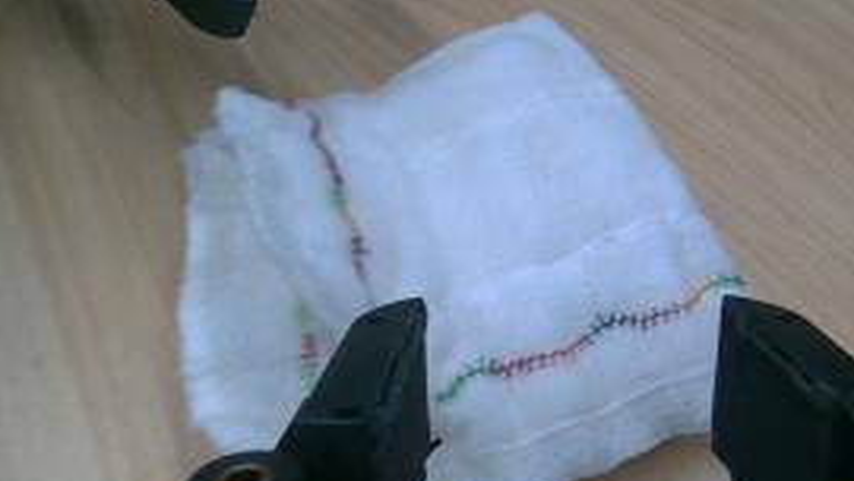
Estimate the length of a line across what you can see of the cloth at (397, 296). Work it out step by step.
Physical size ~ 13.2 cm
Edge pixels: (186, 349), (705, 220)
Size in pixels = sqrt((705 - 186)**2 + (349 - 220)**2) = 535 px
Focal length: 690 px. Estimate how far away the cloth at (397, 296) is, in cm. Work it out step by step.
Depth = focal length * physical size / size in pixels = 690 * 13.2 / 535 = 17.0 cm
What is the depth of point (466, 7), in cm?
28.8
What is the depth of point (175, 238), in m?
0.206
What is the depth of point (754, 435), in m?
0.089
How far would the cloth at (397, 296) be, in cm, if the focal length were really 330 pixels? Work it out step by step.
Depth = focal length * physical size / size in pixels = 330 * 13.2 / 535 = 8.1 cm
